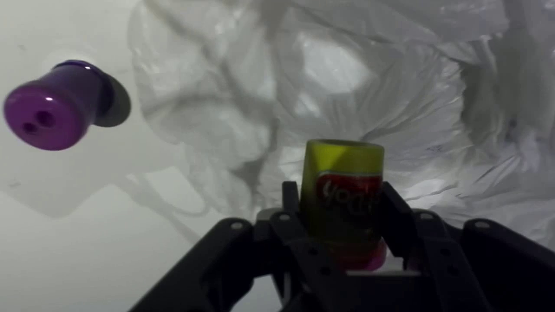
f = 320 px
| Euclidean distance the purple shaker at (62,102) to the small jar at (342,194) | 0.18 meters. |
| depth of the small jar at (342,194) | 0.15 meters. |
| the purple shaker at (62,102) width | 0.05 meters. |
